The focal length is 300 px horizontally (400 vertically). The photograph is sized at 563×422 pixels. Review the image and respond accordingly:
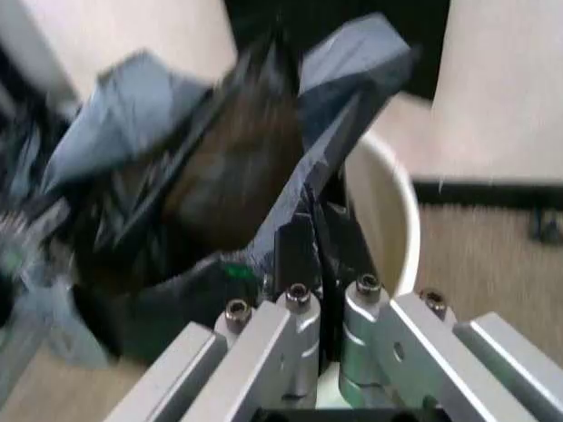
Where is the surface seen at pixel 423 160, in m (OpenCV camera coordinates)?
(0.245, -0.066, 0.510)

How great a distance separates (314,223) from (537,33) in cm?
43.4

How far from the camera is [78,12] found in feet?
1.747

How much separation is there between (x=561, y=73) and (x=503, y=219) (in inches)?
8.14

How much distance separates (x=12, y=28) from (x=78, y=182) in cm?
93.1

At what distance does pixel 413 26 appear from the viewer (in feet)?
1.173

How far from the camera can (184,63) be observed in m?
0.535

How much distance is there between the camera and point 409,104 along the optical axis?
1.519 feet

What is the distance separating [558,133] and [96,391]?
81.9 cm

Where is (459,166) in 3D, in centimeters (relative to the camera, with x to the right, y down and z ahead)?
(30.3, -5.7, 49.9)

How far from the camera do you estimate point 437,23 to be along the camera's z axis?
0.344 metres

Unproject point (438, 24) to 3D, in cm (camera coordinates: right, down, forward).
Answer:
(18.4, -16.4, 34.4)

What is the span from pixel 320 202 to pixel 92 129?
174 millimetres

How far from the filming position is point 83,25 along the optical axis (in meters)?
0.546

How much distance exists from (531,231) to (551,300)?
0.101m

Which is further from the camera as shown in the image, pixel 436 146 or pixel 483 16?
pixel 436 146

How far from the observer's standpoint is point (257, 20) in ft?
1.328

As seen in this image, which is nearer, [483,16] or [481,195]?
[483,16]

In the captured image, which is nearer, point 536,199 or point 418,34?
point 418,34

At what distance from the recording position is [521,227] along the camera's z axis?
51.2 cm

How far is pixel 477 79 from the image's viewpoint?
1.369 ft
